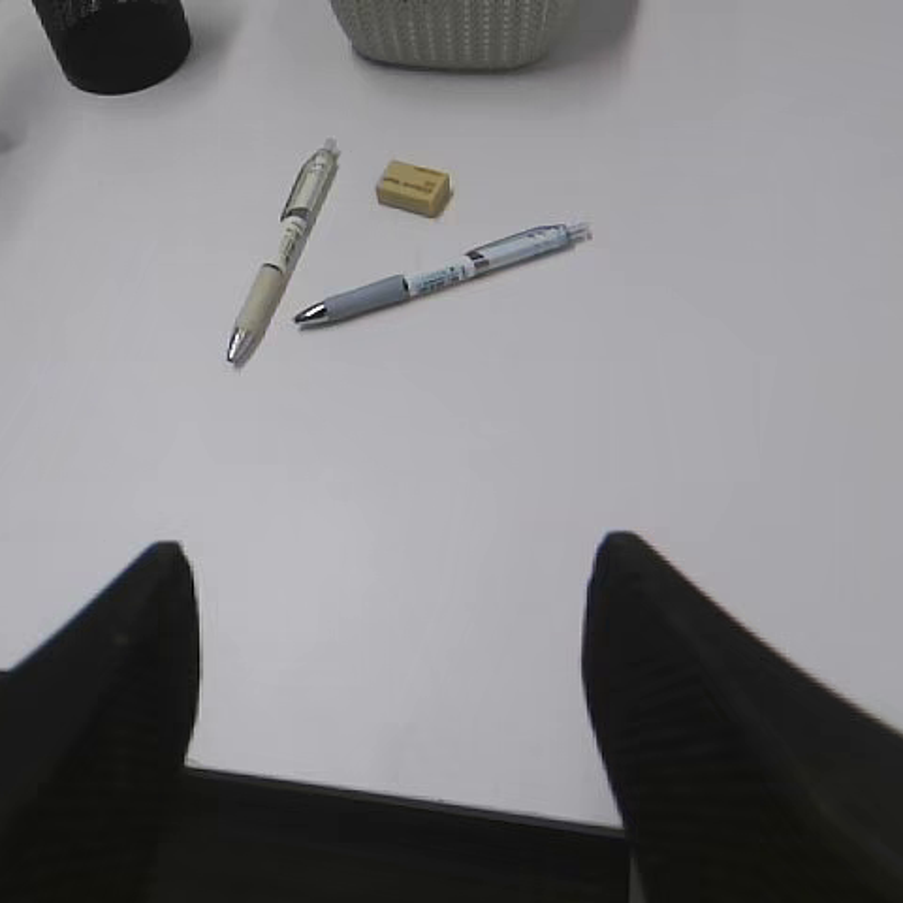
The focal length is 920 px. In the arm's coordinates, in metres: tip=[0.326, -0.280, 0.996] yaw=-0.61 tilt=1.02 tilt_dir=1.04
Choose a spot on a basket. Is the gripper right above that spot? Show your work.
Basket: at (405, 32)
Where the gripper would land: (469, 856)
Offset right in the image ≈ -0.010 m
Offset up in the image ≈ 0.393 m
Image right, in the arm's axes = (cos(yaw), sin(yaw)) = (cos(-0.61), sin(-0.61)) = (0.820, -0.573)
Image up, in the arm's axes = (-sin(yaw), cos(yaw)) = (0.573, 0.820)
Move = offset right × image right + offset up × image up = -0.010 × (0.820, -0.573) + 0.393 × (0.573, 0.820) = (0.217, 0.328) m
New position = tip + move = (0.326, -0.280) + (0.217, 0.328) = (0.543, 0.048) m
Length of the move = √(0.217² + 0.328²) = 0.393 m
Lined up (within 0.02 m)? 0.393 ≥ 0.02, so no
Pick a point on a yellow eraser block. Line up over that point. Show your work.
Yellow eraser block: at (418, 189)
Where the gripper would land: (469, 856)
Offset right in the image ≈ -0.007 m
Offset up in the image ≈ 0.293 m
Image right, in the arm's axes = (cos(yaw), sin(yaw)) = (cos(-0.61), sin(-0.61)) = (0.820, -0.573)
Image up, in the arm's axes = (-sin(yaw), cos(yaw)) = (0.573, 0.820)
Move = offset right × image right + offset up × image up = -0.007 × (0.820, -0.573) + 0.293 × (0.573, 0.820) = (0.162, 0.244) m
New position = tip + move = (0.326, -0.280) + (0.162, 0.244) = (0.488, -0.036) m
Length of the move = √(0.162² + 0.244²) = 0.293 m
Lined up before the move (within 0.02 m)? 0.293 ≥ 0.02, so no
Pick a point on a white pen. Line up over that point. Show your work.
White pen: at (316, 174)
Where the gripper would land: (469, 856)
Offset right in the image ≈ -0.059 m
Offset up in the image ≈ 0.314 m
Image right, in the arm's axes = (cos(yaw), sin(yaw)) = (cos(-0.61), sin(-0.61)) = (0.820, -0.573)
Image up, in the arm's axes = (-sin(yaw), cos(yaw)) = (0.573, 0.820)
Move = offset right × image right + offset up × image up = -0.059 × (0.820, -0.573) + 0.314 × (0.573, 0.820) = (0.132, 0.291) m
New position = tip + move = (0.326, -0.280) + (0.132, 0.291) = (0.458, 0.011) m
Length of the move = √(0.132² + 0.291²) = 0.320 m
Lined up before the move (within 0.02 m)? 0.320 ≥ 0.02, so no
